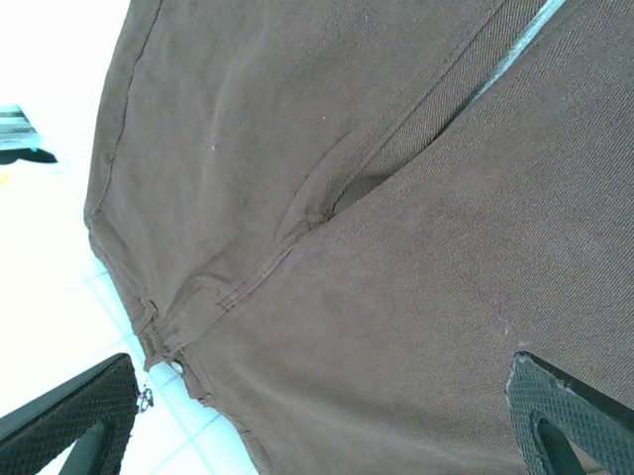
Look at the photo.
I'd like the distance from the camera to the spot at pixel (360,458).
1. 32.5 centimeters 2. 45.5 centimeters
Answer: 1
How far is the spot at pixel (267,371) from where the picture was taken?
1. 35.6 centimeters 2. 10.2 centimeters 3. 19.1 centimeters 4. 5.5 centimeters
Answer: 1
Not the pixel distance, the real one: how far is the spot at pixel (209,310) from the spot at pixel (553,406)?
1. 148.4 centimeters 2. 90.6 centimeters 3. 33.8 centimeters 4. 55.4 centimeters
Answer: 3
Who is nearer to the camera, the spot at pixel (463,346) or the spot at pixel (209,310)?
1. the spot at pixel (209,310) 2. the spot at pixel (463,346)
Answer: 2
